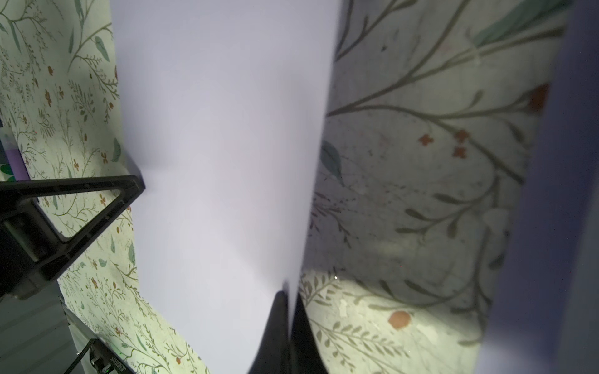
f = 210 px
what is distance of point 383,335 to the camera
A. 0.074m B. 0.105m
B.
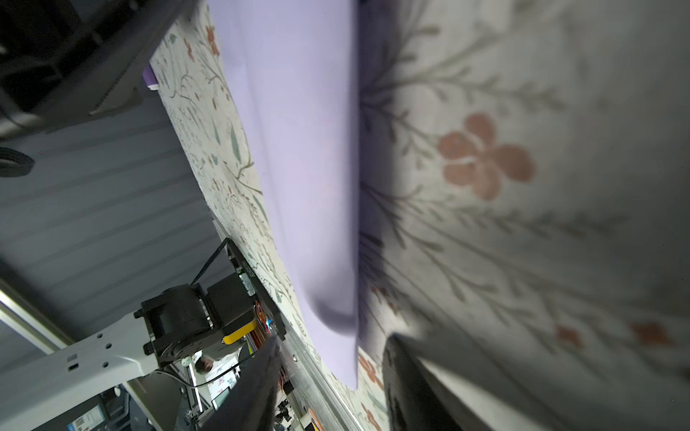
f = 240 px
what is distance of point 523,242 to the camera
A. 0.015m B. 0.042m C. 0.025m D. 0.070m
B.
